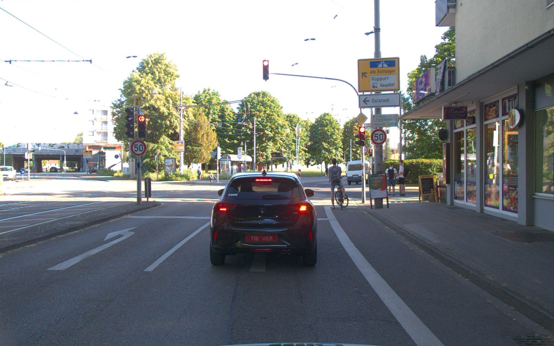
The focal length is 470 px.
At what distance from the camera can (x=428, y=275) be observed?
22.6 ft

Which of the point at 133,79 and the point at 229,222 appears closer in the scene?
the point at 229,222

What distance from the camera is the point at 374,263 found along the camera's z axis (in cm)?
759

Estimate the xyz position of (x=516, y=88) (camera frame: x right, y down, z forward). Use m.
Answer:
(5.72, -1.91, 11.34)

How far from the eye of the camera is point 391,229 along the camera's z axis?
11.6 metres

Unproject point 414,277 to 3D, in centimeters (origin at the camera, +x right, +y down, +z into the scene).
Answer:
(190, 147, 666)

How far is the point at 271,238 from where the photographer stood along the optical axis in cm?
691

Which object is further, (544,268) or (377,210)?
(377,210)

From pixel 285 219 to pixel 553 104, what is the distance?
6664mm

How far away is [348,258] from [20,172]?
155 ft

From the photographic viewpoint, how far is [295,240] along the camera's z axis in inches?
276

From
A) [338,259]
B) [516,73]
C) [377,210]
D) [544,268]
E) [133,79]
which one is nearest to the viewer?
[544,268]

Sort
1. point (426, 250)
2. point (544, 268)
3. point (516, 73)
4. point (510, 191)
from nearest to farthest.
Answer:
point (544, 268), point (426, 250), point (516, 73), point (510, 191)

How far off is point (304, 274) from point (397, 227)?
17.4 ft

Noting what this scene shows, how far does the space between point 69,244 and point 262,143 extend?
6764 centimetres

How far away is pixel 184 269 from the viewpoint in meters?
7.03

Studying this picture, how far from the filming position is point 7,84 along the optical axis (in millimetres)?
33650

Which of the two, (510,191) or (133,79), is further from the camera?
(133,79)

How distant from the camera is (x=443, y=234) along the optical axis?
31.5 feet

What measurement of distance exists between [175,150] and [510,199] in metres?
47.8

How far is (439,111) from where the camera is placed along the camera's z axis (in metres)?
16.7

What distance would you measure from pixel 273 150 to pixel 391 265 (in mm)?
70077

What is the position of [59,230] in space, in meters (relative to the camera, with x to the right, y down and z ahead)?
(-4.90, 1.27, 10.26)
